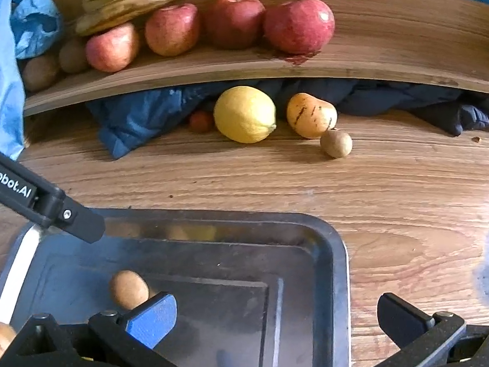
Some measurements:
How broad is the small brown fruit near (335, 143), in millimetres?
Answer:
approximately 29 millimetres
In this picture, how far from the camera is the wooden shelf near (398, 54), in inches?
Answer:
approximately 10.9 inches
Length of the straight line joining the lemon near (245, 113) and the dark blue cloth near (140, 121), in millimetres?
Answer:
approximately 123 millimetres
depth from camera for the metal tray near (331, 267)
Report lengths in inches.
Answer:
approximately 8.0 inches
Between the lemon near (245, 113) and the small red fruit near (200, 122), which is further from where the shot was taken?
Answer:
the small red fruit
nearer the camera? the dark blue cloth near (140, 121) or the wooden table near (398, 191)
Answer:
the wooden table
